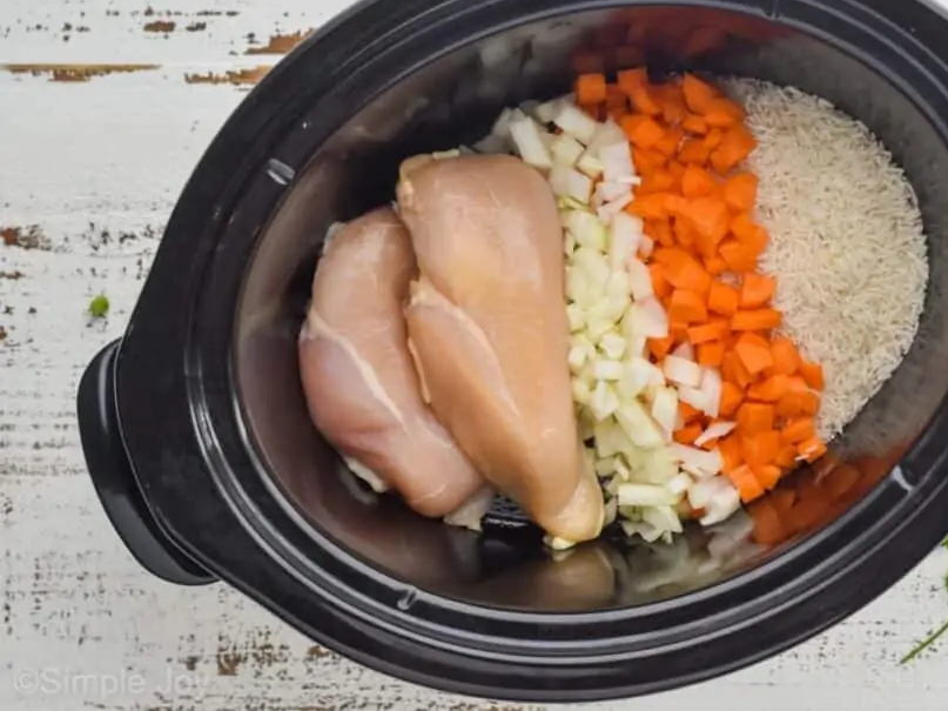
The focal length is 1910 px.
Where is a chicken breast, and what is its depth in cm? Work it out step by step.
Location: (498, 329)
Edges: (455, 160), (556, 536)
Size in pixels = √((556 - 455)² + (536 - 160)²) = 389 px
Real size ≈ 15.9 cm
Distance = focal length × real size / size in pixels = 1910 × 15.9 / 389 = 78.1 cm
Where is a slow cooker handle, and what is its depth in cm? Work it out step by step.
Location: (123, 477)
Edges: (83, 374), (169, 581)
Size in pixels = √((169 - 83)² + (581 - 374)²) = 224 px
Real size ≈ 8.7 cm
Distance = focal length × real size / size in pixels = 1910 × 8.7 / 224 = 74.2 cm
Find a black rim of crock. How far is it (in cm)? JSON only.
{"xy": [617, 634], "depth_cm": 73.7}
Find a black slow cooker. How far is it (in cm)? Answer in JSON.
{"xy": [441, 86], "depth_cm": 76.6}
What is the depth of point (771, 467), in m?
0.811
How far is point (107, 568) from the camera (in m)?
0.890
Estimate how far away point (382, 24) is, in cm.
71.9
